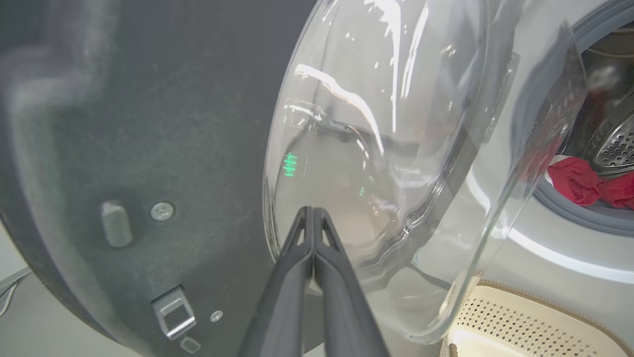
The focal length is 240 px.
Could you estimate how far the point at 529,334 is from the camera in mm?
459

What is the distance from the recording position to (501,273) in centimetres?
43.7

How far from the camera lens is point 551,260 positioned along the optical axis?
0.401 meters

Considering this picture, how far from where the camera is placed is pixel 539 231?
0.391m

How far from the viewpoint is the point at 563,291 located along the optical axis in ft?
1.332

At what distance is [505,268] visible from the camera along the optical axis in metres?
0.432

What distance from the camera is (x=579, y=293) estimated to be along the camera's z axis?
395 mm

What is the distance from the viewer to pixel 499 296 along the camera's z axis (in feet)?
1.493
